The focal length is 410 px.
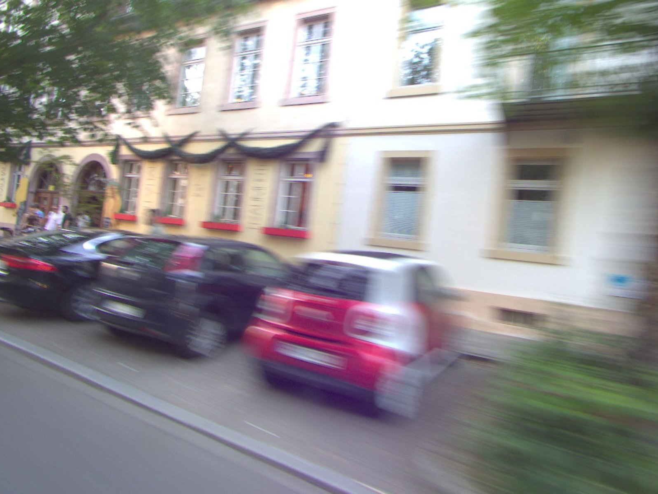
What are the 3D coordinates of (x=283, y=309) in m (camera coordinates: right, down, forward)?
(-0.46, 0.62, 4.18)

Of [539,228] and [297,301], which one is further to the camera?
[539,228]

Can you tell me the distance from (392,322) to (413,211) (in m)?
6.42

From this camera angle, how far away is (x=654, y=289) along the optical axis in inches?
104

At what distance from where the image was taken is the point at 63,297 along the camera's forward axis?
5907 mm

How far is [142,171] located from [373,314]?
1321 cm

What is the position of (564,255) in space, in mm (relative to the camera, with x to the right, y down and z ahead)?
(4713, 169, 7975)

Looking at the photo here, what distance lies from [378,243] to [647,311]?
7324 millimetres

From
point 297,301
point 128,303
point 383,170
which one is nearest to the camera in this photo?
point 297,301

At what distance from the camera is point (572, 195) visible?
7996 millimetres

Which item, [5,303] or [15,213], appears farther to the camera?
[15,213]

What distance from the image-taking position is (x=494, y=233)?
28.3 feet

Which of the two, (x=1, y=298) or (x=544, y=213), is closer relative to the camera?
(x=1, y=298)

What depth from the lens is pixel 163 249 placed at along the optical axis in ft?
17.2

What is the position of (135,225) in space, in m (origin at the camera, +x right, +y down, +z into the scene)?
(-6.80, -0.73, 14.52)

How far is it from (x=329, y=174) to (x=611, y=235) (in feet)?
21.3

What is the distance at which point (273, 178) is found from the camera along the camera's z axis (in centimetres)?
1172

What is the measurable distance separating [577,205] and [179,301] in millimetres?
7543

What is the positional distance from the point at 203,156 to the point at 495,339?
9.66 m

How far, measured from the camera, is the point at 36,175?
1821 cm

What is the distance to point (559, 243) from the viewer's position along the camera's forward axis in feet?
26.3

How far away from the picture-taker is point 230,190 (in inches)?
526

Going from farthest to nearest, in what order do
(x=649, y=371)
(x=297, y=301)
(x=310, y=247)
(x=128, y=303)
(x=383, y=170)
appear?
(x=310, y=247) → (x=383, y=170) → (x=128, y=303) → (x=297, y=301) → (x=649, y=371)
